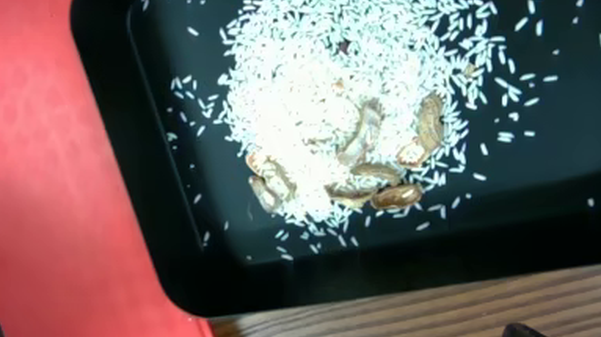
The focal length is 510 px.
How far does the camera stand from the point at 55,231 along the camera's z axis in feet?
1.057

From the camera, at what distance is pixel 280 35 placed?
261mm

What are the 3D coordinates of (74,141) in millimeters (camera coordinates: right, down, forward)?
(-140, -16, 302)

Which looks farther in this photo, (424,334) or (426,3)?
(424,334)

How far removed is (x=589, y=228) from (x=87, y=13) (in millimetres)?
266

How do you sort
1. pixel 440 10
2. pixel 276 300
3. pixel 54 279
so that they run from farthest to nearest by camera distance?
pixel 54 279, pixel 276 300, pixel 440 10

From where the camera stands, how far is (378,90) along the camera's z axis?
25.7cm

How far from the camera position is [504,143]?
25.6 cm

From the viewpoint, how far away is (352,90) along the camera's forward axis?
0.850ft

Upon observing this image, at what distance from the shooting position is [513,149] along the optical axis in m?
0.256

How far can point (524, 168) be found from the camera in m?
0.258

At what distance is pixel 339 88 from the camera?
10.14 inches

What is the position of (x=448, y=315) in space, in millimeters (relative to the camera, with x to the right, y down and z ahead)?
(80, 81, 289)

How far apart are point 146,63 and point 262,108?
7.3 cm

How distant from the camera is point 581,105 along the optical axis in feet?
0.807

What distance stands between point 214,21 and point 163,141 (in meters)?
0.074

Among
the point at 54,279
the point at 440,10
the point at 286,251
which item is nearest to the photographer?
the point at 440,10

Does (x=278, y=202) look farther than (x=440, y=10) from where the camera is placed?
Yes

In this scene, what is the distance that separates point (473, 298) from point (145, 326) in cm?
20.2

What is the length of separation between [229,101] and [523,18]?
0.484 feet

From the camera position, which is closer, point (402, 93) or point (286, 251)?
point (402, 93)

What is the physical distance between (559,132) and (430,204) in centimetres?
6.8

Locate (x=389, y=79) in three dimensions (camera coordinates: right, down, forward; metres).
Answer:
(0.043, -0.044, 0.255)
